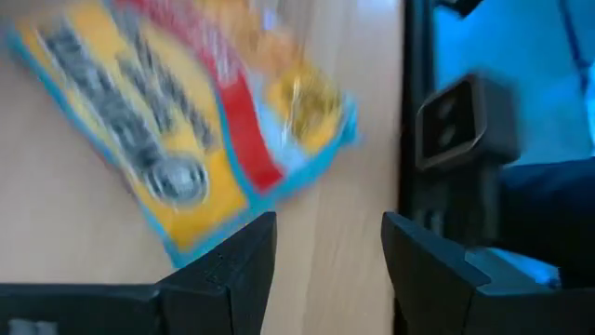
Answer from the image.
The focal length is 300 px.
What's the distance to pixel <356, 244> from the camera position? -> Approximately 6.6 inches
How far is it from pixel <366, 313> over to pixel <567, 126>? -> Approximately 78.9 inches
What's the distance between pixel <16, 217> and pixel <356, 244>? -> Approximately 6.2 inches
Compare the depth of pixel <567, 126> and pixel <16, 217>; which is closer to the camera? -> Pixel <16, 217>
